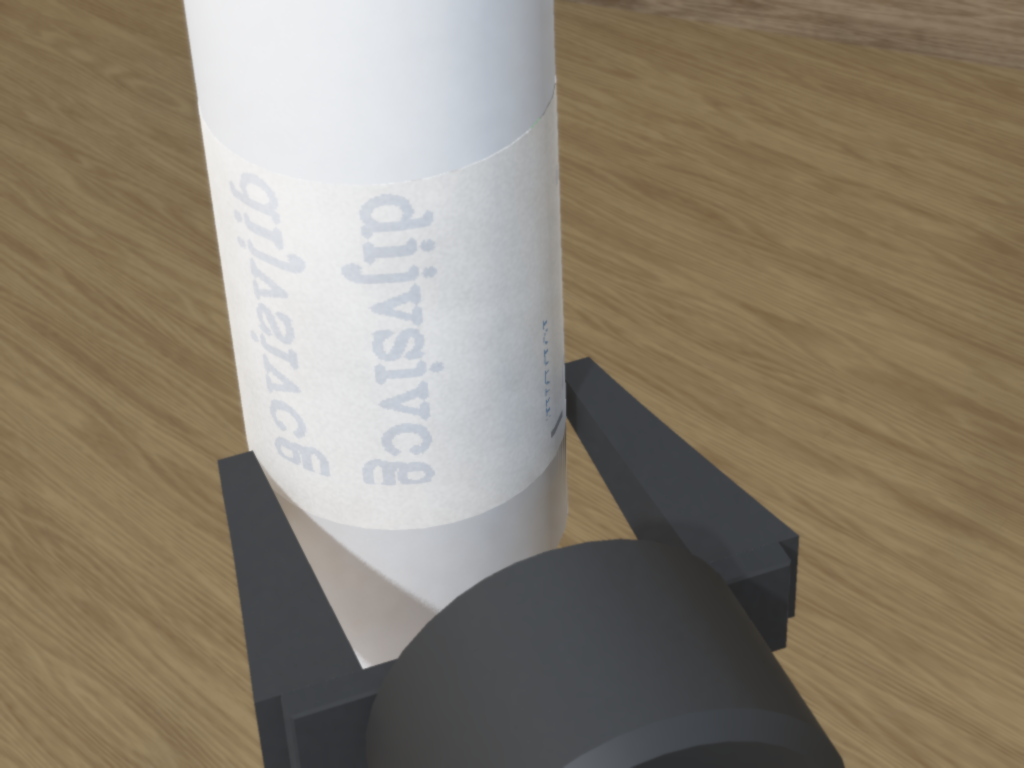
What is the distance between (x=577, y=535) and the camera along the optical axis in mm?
2128

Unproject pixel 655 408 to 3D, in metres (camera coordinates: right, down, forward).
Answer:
(0.138, 0.024, 2.268)

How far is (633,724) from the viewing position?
340 mm

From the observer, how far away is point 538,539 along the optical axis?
0.44 metres

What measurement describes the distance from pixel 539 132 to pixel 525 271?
0.03 meters

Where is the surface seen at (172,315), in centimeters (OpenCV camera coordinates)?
(-37.3, -7.5, 258.9)

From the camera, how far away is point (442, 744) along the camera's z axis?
35.6 cm

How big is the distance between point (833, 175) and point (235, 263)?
2211mm

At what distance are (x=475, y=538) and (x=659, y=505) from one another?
36mm

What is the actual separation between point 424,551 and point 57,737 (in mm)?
1674

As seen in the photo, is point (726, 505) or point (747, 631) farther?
point (726, 505)

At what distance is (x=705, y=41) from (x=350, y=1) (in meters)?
2.58

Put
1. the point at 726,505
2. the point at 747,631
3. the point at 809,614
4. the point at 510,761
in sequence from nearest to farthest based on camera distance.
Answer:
1. the point at 510,761
2. the point at 747,631
3. the point at 726,505
4. the point at 809,614

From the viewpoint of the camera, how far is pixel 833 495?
2.10 metres

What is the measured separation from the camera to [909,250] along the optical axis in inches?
95.01

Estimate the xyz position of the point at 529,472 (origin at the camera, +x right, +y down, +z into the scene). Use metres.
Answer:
(0.003, 0.016, 0.427)

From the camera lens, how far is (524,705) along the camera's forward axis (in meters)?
0.35

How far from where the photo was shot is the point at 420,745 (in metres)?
0.36

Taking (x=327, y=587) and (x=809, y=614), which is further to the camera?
(x=809, y=614)

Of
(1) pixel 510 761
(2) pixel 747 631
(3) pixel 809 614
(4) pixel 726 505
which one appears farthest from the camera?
(3) pixel 809 614

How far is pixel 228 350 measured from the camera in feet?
8.22

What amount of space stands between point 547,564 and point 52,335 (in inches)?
90.40
